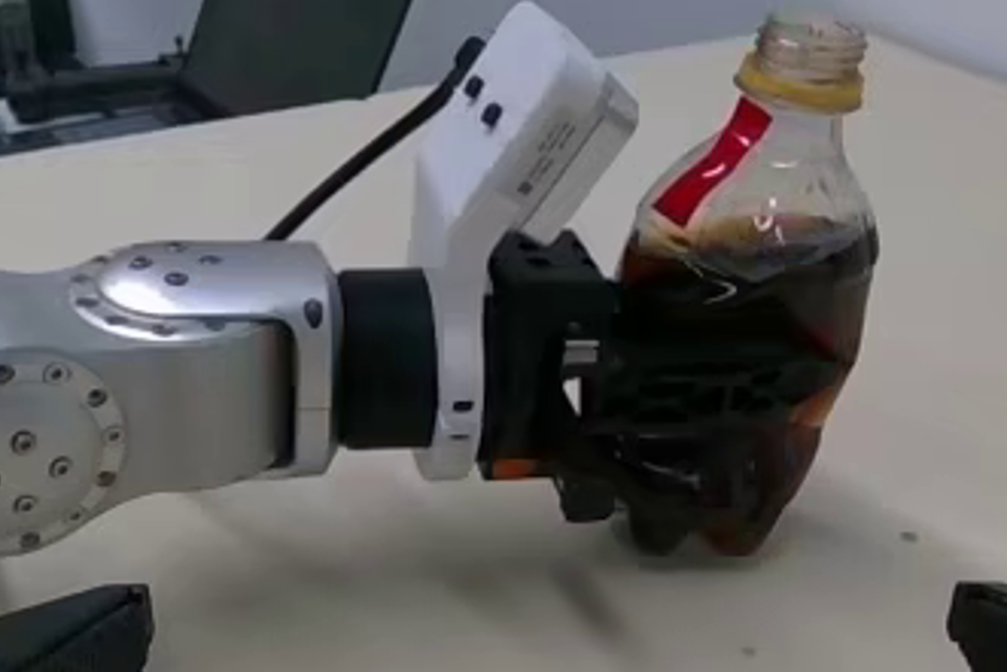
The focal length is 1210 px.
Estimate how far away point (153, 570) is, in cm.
35.0
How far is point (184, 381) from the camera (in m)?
0.28
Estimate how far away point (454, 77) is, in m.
0.31
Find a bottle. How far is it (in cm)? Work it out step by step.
Position in the image: (752, 250)
Edge pixels: (738, 555), (755, 47)
Size in the image = √((755 − 738)² + (555 − 47)²) = 508 px
Actual size ≈ 14.0 cm
Depth = focal length × actual size ÷ size in the image = 1210 × 14.0 ÷ 508 = 33.3 cm
